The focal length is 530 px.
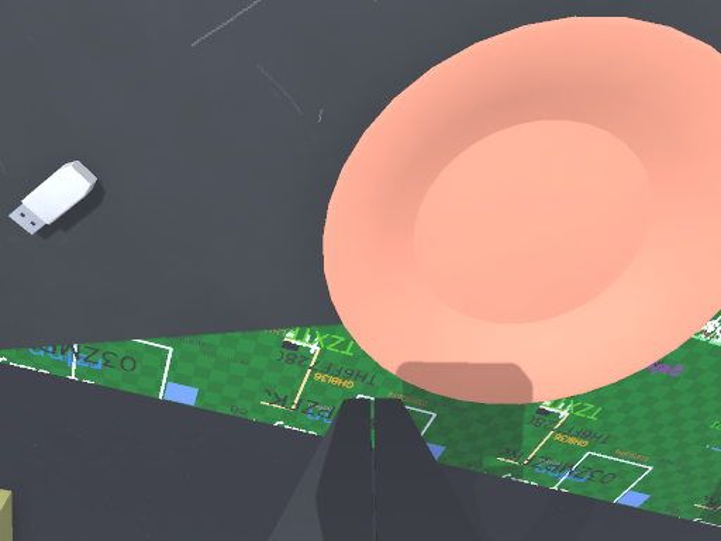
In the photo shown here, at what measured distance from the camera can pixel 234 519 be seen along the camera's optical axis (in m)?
1.460

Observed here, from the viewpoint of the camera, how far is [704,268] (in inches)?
9.38

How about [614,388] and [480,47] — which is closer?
[480,47]

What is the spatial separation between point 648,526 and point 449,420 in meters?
1.531

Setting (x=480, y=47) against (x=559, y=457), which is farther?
(x=559, y=457)

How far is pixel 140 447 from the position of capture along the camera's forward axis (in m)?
1.280

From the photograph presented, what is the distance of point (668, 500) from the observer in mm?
374

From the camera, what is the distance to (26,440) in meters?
1.263

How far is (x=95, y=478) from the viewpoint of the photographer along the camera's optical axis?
1.350 m

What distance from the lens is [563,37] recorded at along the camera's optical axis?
0.586 feet

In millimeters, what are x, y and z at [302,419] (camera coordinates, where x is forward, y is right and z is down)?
(322, -36, 91)

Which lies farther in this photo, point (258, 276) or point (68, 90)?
point (258, 276)

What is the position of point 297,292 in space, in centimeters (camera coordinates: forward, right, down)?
(26.4, -3.2, 1.1)

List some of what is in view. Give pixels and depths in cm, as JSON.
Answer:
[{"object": "plug", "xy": [54, 196], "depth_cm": 22.4}, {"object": "plate", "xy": [535, 213], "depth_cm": 23.5}]

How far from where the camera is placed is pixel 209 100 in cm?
21.0

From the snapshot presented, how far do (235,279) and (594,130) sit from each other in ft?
0.574

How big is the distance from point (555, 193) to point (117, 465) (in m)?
1.396

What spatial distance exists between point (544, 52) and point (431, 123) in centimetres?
4.6
